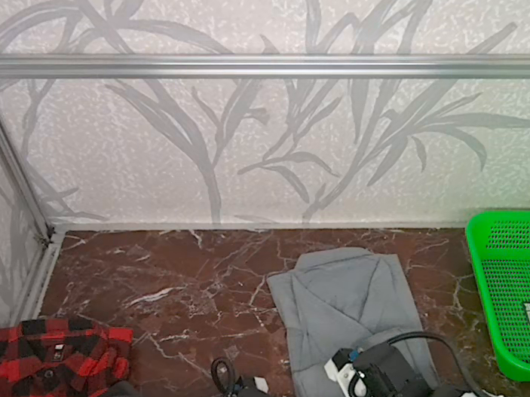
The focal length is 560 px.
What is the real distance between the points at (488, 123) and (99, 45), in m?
0.743
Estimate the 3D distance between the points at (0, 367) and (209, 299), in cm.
39.5
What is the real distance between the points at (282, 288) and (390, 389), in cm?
44.1
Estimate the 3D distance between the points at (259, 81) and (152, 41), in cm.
19.8
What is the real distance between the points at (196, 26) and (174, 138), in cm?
23.7
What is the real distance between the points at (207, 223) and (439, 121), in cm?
55.1
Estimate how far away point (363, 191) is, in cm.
122.8
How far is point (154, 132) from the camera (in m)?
1.105
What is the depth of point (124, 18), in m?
0.926
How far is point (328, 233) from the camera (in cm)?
123.9
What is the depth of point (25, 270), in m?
1.227
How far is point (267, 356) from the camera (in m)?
1.037
